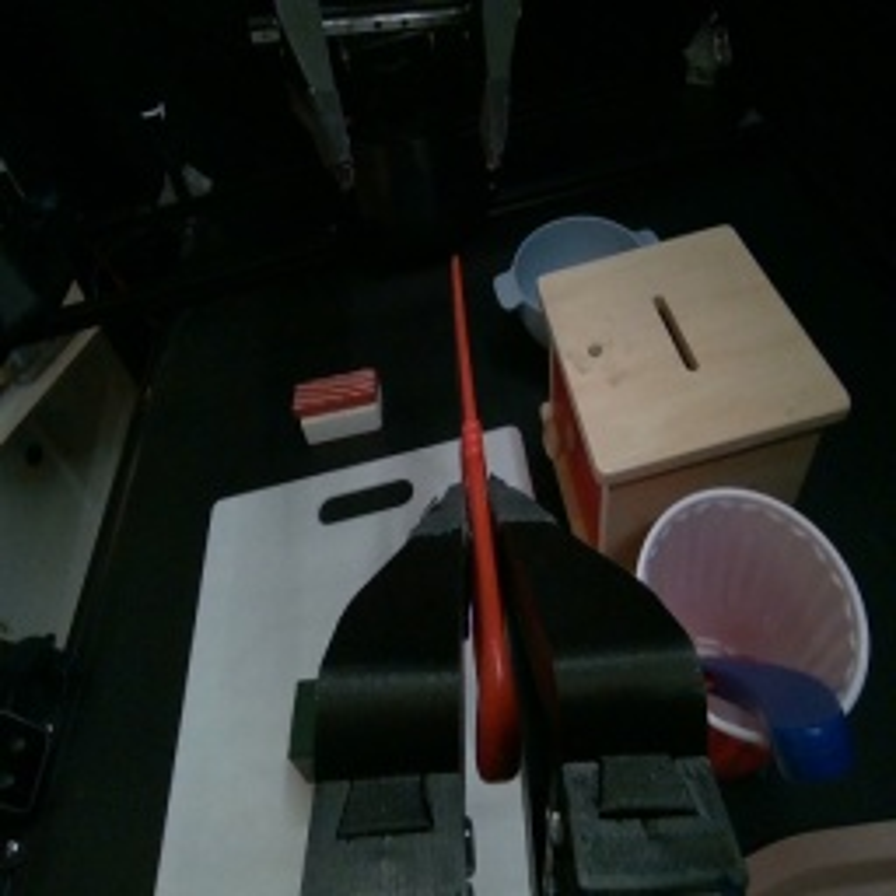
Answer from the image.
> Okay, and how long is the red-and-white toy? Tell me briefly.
7.4 cm or so.
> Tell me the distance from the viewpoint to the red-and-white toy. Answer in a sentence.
It's roughly 48.2 cm from the lens.
